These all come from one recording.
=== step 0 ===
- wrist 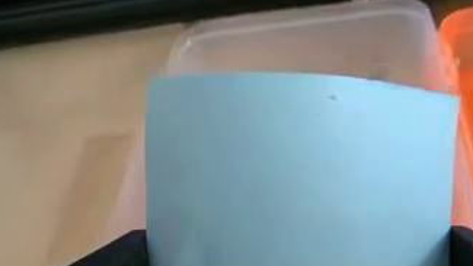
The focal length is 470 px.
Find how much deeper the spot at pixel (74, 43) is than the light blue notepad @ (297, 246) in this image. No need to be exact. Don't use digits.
Ten inches
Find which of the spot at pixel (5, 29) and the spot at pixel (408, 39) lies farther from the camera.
The spot at pixel (5, 29)
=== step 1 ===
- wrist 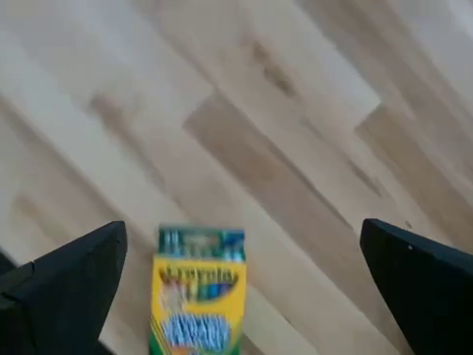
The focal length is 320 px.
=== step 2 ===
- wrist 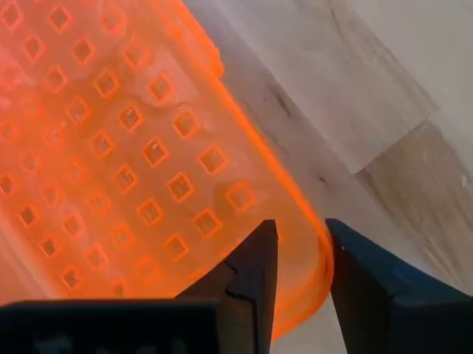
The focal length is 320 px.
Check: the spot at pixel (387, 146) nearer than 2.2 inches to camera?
No
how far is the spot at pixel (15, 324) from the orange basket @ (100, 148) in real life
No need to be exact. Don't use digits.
Four inches
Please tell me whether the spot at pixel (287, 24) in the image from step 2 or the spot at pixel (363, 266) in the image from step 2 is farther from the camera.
The spot at pixel (287, 24) in the image from step 2
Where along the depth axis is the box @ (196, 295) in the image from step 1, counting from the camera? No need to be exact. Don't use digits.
Ten inches
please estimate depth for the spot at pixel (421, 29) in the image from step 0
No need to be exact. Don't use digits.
Nine inches
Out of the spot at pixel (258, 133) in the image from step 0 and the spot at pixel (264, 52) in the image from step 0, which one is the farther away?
The spot at pixel (264, 52) in the image from step 0
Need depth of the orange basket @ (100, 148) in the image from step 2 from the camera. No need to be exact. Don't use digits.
Five inches
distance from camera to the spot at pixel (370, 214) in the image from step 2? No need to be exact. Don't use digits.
Five inches
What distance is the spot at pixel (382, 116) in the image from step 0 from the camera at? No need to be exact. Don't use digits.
Three inches
